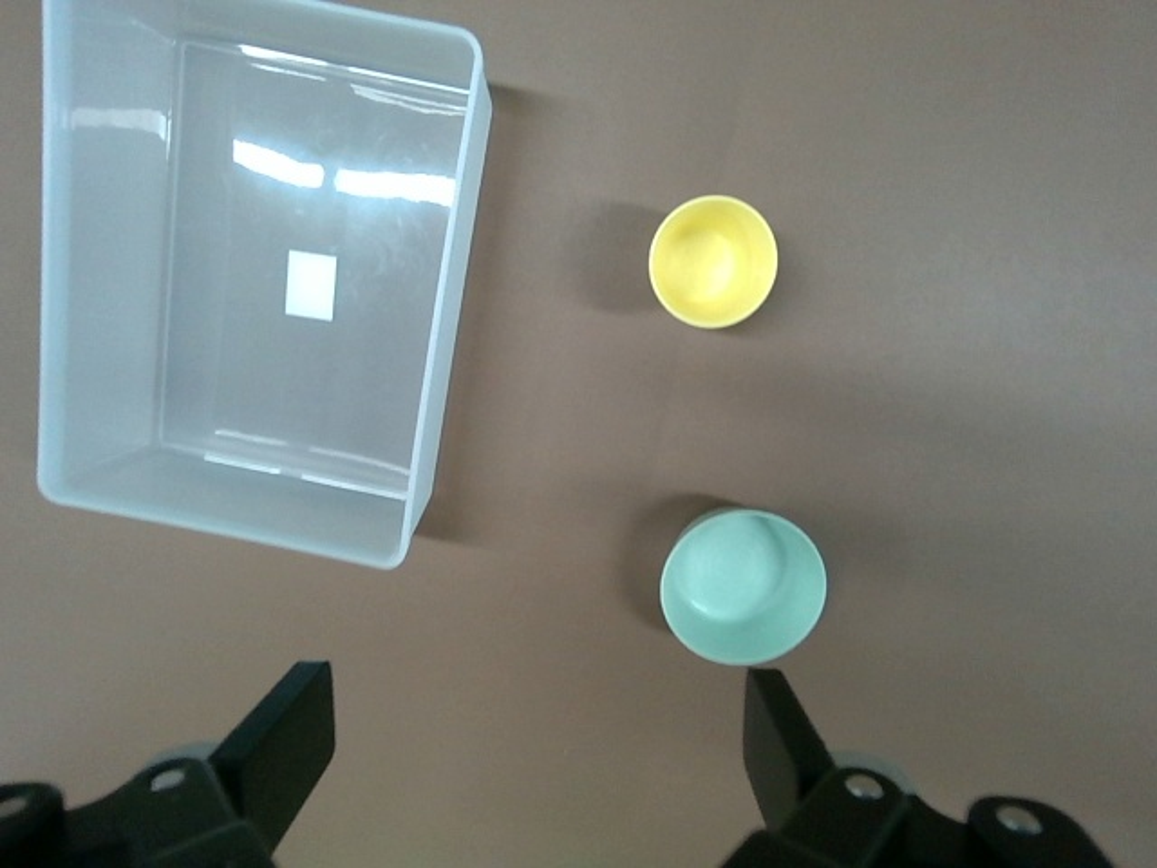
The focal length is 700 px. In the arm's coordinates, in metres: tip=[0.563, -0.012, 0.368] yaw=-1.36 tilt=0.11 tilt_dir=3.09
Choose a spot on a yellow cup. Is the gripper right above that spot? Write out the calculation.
Yellow cup: pixel (713, 248)
Where the gripper would land: (583, 430)
Offset right in the image ≈ 0.094 m
Offset up in the image ≈ 0.130 m
Image right, in the arm's axes = (cos(yaw), sin(yaw)) = (cos(-1.36), sin(-1.36)) = (0.209, -0.978)
Image up, in the arm's axes = (-sin(yaw), cos(yaw)) = (0.978, 0.209)
Move = offset right × image right + offset up × image up = 0.094 × (0.209, -0.978) + 0.130 × (0.978, 0.209) = (0.147, -0.065) m
Target = tip + move = (0.563, -0.012) + (0.147, -0.065) = (0.710, -0.077) m
Length of the move = √(0.147² + (-0.065)²) = 0.161 m
Lined up (within 0.02 m)? 0.161 ≥ 0.02, so no
